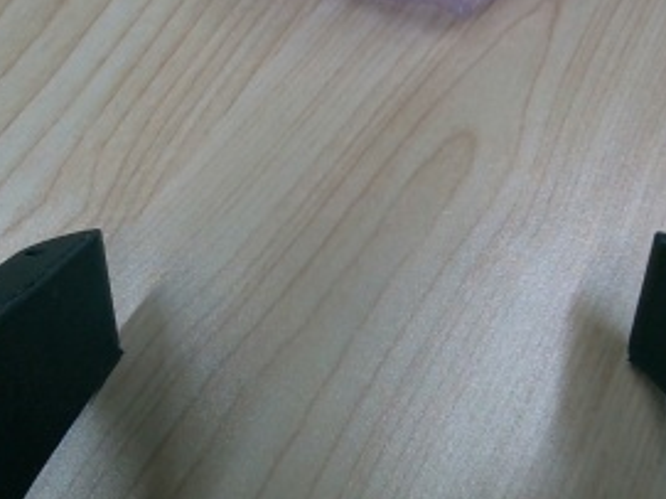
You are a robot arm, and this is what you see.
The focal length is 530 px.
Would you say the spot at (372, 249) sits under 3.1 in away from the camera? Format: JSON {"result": false}
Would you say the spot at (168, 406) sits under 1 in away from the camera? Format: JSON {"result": false}
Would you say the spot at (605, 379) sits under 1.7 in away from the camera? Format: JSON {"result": false}
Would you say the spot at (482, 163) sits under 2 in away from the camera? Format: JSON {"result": false}
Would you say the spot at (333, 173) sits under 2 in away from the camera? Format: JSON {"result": false}
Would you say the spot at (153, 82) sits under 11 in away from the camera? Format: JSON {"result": true}
